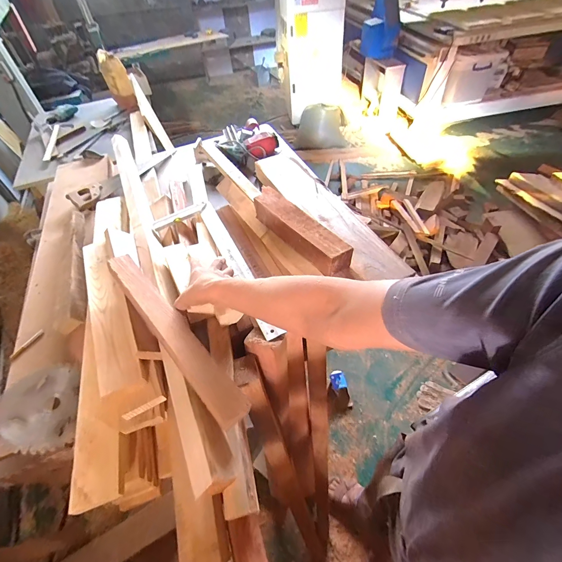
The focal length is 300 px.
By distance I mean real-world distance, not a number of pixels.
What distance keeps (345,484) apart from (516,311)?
1.26 metres

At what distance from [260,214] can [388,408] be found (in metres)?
1.15

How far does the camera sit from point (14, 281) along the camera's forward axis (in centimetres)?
192.1

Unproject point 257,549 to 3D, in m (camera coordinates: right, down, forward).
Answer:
(-0.032, 0.371, 0.411)

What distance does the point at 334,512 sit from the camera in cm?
111.6

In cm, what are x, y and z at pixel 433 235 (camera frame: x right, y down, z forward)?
(103.1, -30.5, 200.2)

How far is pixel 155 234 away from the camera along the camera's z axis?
818 mm

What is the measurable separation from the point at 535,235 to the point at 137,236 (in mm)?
2344

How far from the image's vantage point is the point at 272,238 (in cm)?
70.9

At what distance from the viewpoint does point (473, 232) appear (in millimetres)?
2110

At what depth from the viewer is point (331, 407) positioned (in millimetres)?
1410

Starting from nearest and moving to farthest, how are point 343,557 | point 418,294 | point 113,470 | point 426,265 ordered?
point 418,294
point 113,470
point 343,557
point 426,265

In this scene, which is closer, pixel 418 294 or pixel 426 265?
pixel 418 294

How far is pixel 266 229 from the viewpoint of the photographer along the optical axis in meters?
0.73

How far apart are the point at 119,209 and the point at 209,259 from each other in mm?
476

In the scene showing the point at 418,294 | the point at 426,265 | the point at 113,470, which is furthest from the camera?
the point at 426,265

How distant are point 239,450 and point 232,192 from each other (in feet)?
2.13

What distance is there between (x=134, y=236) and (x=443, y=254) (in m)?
1.81

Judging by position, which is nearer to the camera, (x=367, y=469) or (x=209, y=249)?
(x=209, y=249)

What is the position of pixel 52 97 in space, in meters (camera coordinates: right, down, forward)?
(-1.570, -1.264, 2.043)

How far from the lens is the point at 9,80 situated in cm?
174.6

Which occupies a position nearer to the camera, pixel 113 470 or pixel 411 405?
pixel 113 470

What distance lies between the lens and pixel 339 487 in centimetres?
117.0
